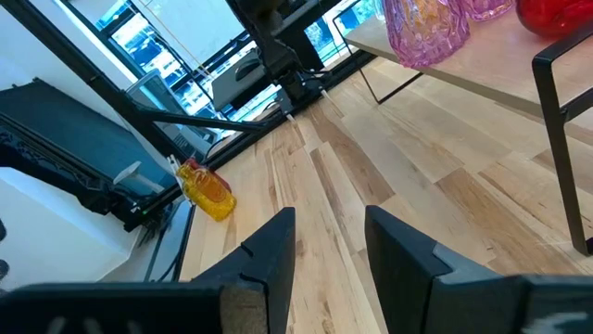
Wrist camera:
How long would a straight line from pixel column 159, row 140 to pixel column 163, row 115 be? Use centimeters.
Best guess: 7.0 cm.

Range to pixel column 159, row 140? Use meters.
Looks like 0.771 m.

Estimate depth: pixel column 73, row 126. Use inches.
Around 114.4 in.

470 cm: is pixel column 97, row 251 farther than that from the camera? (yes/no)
No

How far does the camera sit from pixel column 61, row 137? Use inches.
Looks like 107.1 in.

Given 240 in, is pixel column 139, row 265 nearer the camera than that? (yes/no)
Yes

